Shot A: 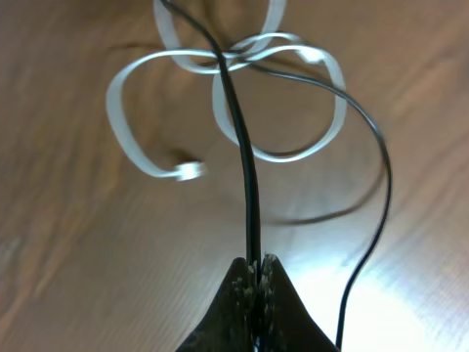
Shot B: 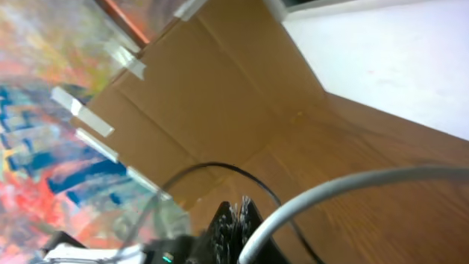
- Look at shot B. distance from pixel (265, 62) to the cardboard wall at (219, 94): 8.7 in
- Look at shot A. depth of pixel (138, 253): 11.9 in
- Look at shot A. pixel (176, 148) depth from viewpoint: 11.5 in
